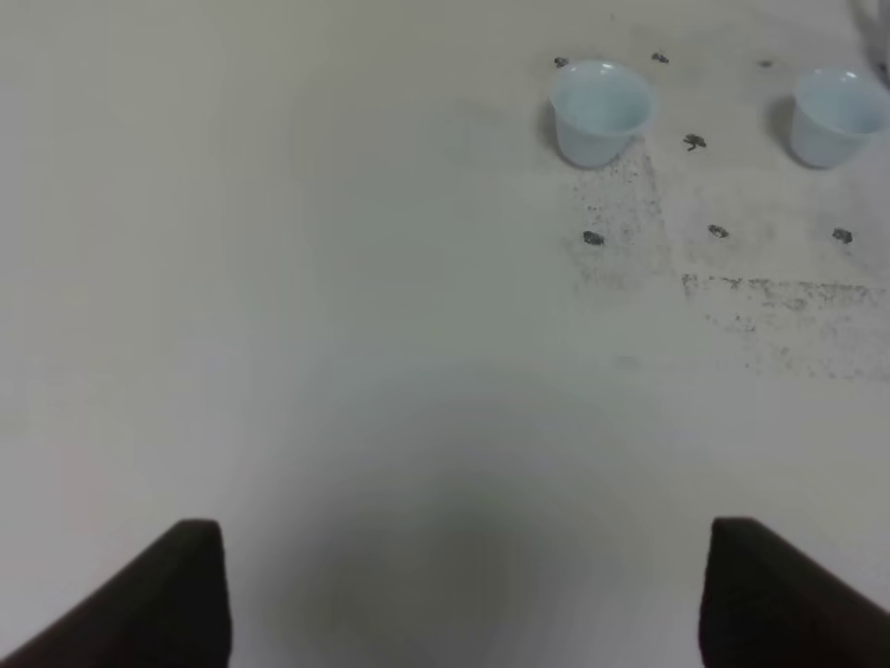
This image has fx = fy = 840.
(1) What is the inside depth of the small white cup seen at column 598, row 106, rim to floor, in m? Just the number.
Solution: 0.025
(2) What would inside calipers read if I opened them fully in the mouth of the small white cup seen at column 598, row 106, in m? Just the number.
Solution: 0.052
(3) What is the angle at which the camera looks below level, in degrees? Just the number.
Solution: 54
